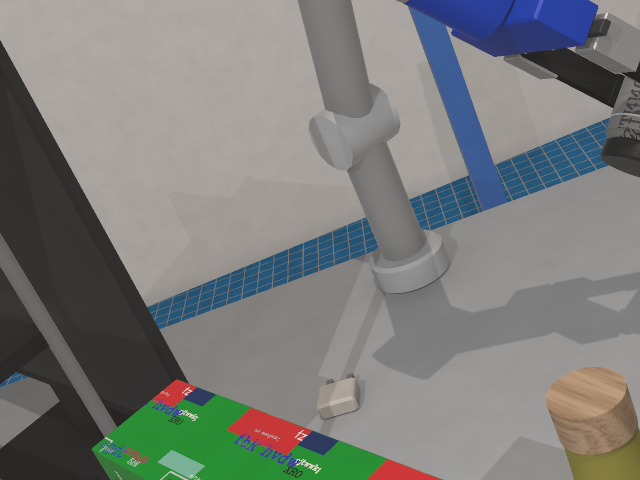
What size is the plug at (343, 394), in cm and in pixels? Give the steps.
Real size ≈ 4.2 cm
Edges: (317, 402), (359, 390)
Apparent size = √((359 - 317)² + (402 - 390)²) = 44 px
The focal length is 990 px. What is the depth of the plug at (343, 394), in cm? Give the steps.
Depth = focal length · real size / apparent size = 990 · 4.2 / 44 = 94.5 cm
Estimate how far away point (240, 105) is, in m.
2.932
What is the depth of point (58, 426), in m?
1.130
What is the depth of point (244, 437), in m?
0.417
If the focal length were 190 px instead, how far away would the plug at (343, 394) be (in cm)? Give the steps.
Depth = focal length · real size / apparent size = 190 · 4.2 / 44 = 18.1 cm
